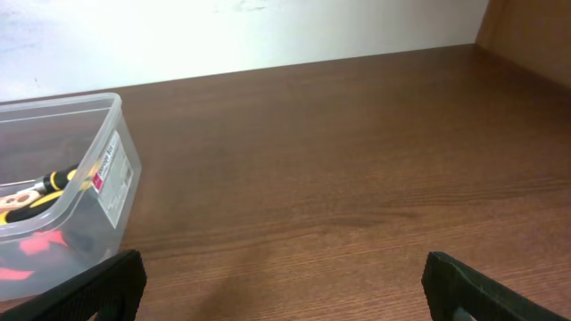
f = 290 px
Give the depth of the printed label near [108, 175] relative to the camera. Report lengths in inches. Roughly is fine. Leave out the unit.
10

Give me the depth of the pale wall near [223, 36]. Report lengths in inches. Roughly is fine. Leave out the unit.
22

From where this photo was taken, how far away is the spot at [78, 198]? Report lengths in inches. Roughly is fine. Leave out the unit.
8

Tell which is farther away: the spot at [142, 302] or the spot at [284, 152].
spot at [284, 152]

Please report the distance between the lens and the spot at [171, 276]. Report lengths in inches. Roughly is fine. Leave out the unit.
10

